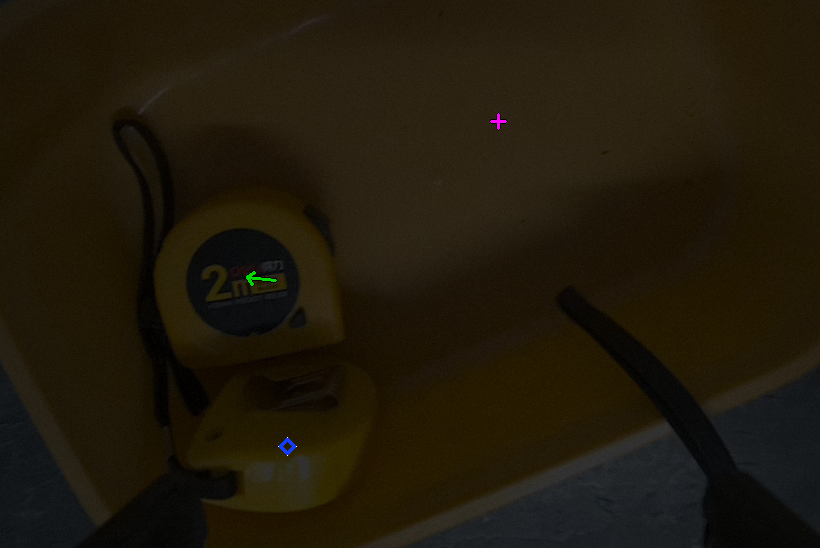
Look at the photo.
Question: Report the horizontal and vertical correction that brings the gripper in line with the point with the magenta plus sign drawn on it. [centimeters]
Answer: right: 2.3, then up: 2.7

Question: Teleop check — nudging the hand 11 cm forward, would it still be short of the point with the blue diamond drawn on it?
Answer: no

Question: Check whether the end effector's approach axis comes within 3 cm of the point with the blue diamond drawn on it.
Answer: no

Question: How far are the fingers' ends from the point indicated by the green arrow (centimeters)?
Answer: 10.8

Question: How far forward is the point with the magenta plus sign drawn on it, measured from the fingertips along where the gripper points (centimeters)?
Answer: 13.2

